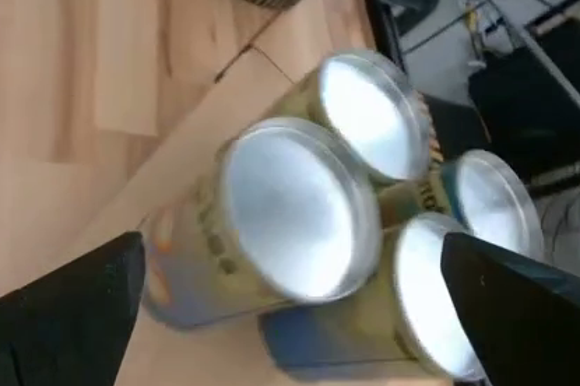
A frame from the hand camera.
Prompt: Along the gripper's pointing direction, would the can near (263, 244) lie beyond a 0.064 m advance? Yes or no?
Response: no

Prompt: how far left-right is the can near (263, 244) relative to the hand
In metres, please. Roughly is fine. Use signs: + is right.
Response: -0.01

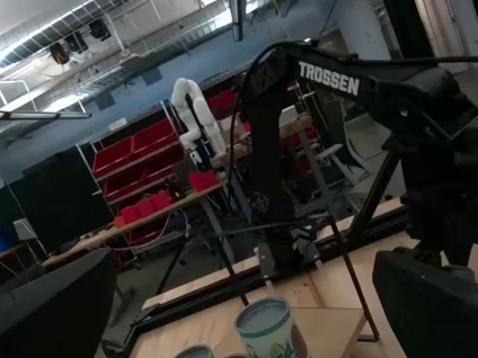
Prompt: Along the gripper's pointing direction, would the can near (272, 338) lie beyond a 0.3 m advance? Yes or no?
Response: no

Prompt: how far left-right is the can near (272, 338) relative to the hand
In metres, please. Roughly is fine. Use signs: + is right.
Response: 0.04

